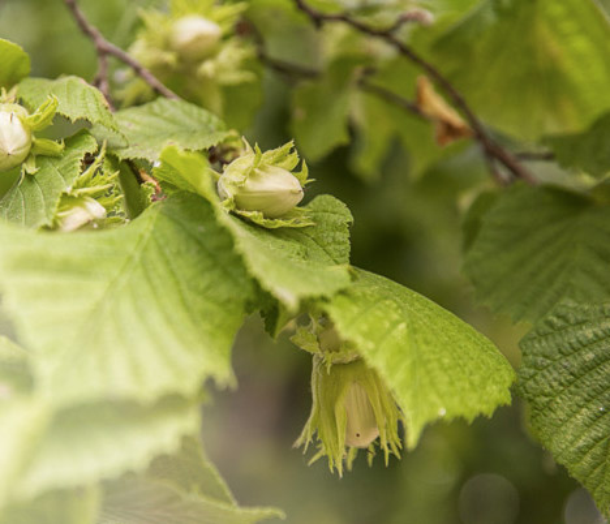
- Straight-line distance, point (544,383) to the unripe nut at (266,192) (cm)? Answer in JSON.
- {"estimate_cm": 7.6}
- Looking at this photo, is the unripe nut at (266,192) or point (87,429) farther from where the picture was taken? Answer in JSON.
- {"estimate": "unripe nut at (266,192)"}
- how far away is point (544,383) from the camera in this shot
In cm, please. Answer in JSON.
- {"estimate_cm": 23.8}
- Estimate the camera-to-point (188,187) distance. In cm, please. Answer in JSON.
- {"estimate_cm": 22.0}
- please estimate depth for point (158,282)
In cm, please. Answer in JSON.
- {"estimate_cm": 19.6}
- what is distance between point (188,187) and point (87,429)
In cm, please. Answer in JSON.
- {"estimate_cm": 6.5}
